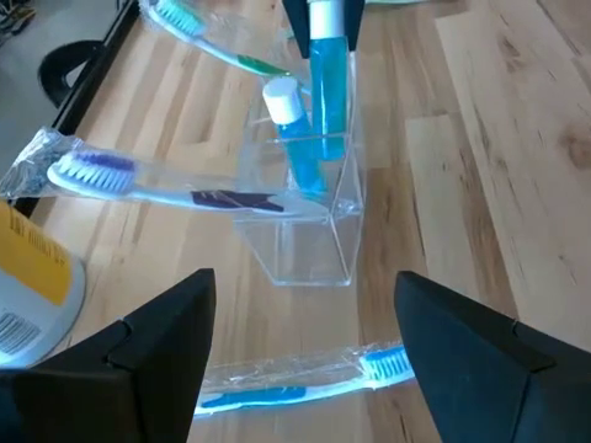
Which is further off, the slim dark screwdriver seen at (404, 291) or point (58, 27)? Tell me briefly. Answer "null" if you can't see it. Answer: null
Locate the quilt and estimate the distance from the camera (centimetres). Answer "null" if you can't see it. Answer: null
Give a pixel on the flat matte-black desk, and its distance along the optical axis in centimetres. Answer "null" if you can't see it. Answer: null
Give a pixel on the wrapped purple-bristle toothbrush, and its distance along the optical axis in centimetres. Answer "null" if you can't see it. Answer: (110, 180), 16.5cm
